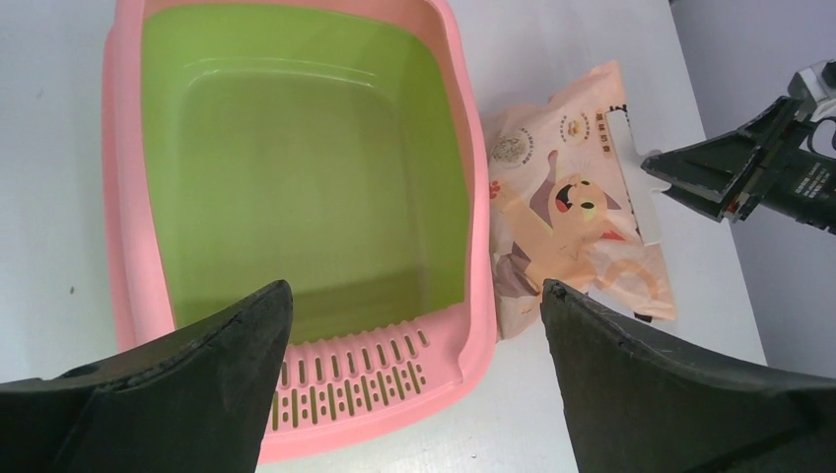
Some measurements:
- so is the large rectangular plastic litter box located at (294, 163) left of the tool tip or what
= Yes
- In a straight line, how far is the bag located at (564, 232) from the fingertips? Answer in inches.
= 12.8
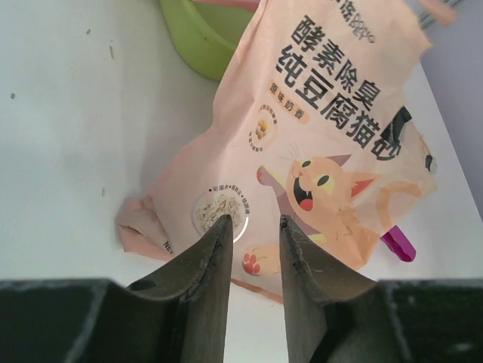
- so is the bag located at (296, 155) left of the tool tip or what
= No
